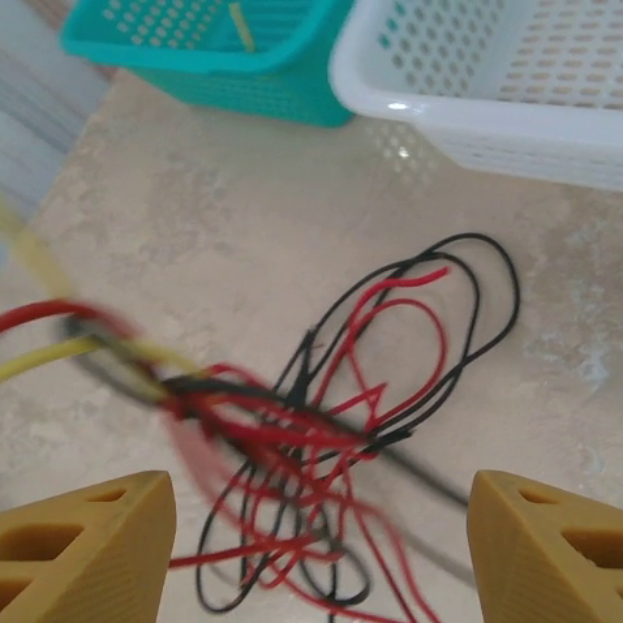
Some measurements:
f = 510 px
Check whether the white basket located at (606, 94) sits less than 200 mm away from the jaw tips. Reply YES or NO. NO
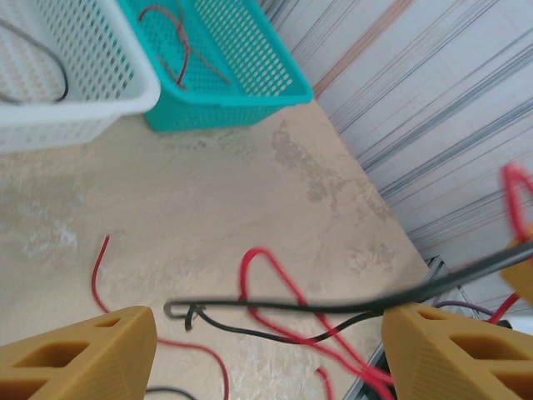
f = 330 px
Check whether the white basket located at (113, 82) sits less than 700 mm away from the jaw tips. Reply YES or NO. YES
